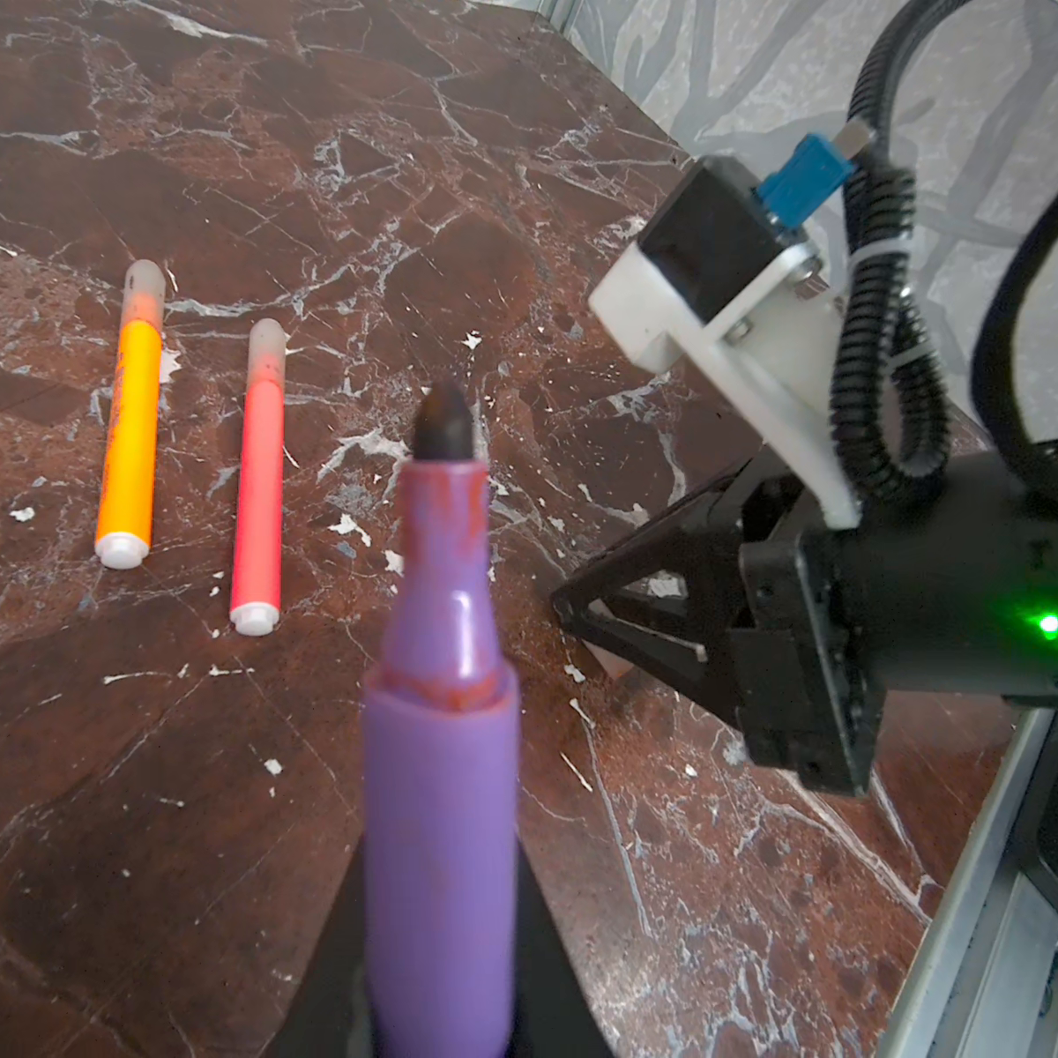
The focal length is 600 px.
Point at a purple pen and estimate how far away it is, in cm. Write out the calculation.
Position in the image: (438, 721)
Endpoints: (361, 721), (518, 721)
Size in pixels = 518 - 361 = 157 px
Real size ≈ 1.4 cm
Distance = focal length * real size / size in pixels = 600 * 1.4 / 157 = 5.4 cm
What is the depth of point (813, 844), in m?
0.231
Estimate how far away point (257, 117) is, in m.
0.365
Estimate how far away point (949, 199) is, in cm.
51.3
